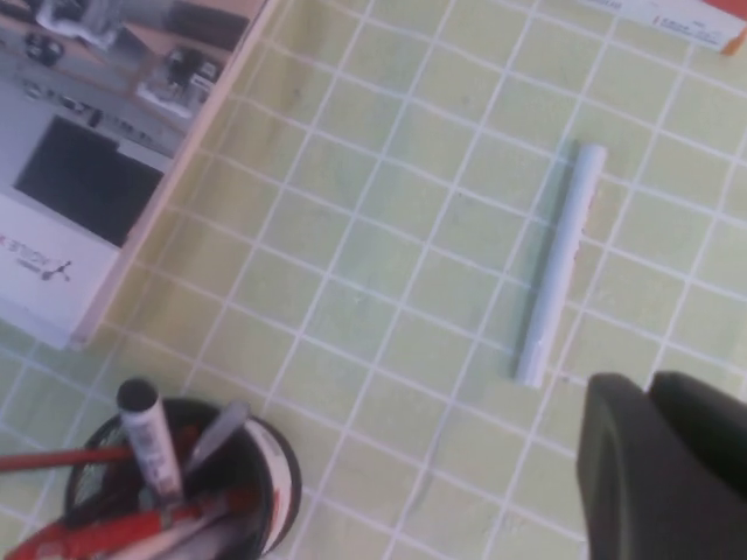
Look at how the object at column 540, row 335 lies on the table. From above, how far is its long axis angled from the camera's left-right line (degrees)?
73

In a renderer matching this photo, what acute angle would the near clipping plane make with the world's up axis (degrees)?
79

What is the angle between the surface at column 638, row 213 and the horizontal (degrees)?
0

